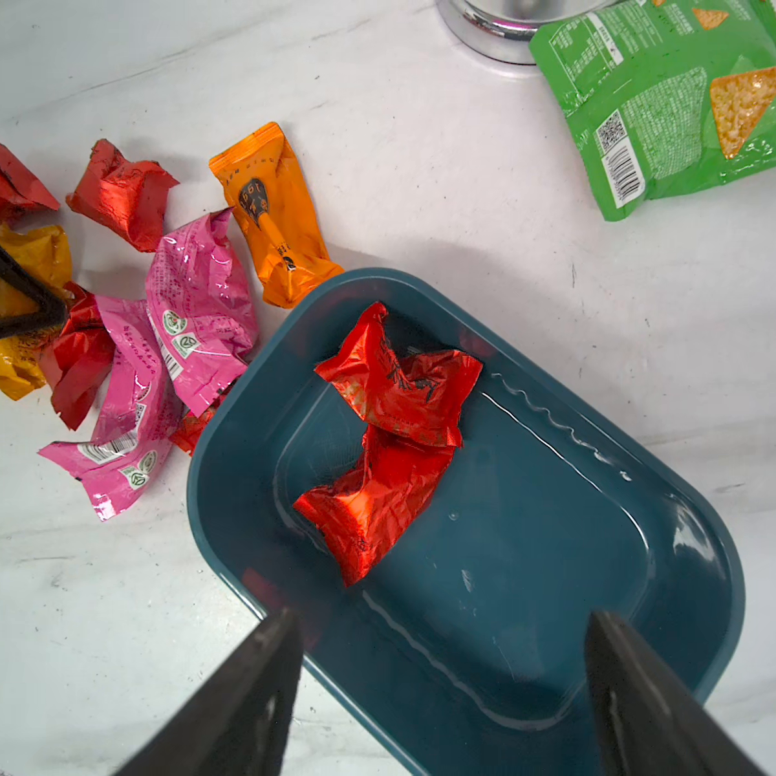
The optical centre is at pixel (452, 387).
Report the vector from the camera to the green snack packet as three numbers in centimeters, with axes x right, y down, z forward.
(12.2, -15.8, 23.8)
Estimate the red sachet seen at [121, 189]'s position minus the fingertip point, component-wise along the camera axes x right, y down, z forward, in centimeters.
(-20.0, -16.4, 17.0)
